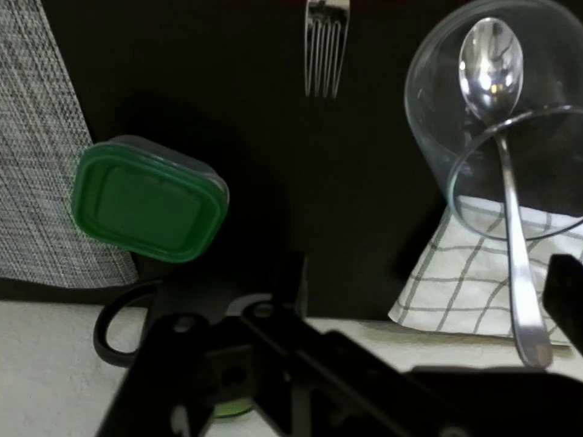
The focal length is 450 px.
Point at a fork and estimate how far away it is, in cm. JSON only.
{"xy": [326, 31], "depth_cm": 24.2}
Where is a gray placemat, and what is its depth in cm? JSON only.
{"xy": [18, 129], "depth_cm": 28.9}
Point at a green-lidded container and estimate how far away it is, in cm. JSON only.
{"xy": [150, 199], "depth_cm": 28.7}
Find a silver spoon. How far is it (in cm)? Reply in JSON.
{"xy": [490, 52], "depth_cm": 22.6}
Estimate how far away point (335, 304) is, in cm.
43.8
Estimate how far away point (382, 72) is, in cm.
25.8
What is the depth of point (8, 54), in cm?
25.2
